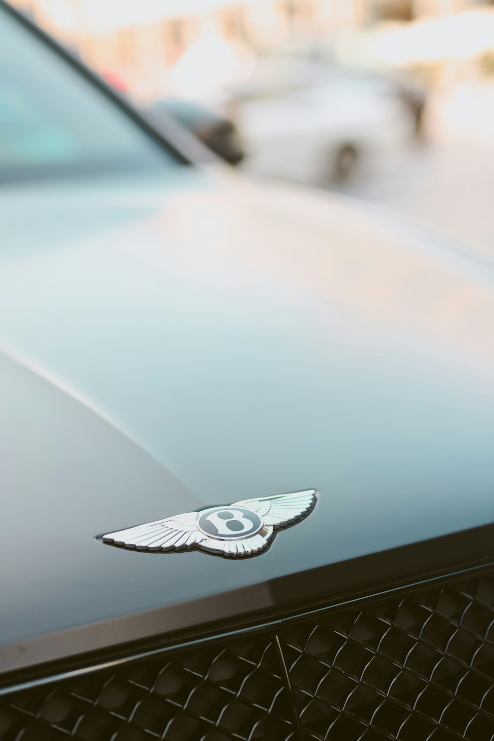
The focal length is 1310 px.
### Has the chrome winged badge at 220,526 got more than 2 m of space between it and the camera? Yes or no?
No.

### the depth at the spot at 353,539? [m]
1.26 m.

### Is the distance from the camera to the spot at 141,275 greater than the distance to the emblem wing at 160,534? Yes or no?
Yes.

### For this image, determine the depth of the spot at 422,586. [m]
1.28 m.

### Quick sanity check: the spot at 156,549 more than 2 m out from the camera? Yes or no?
No.

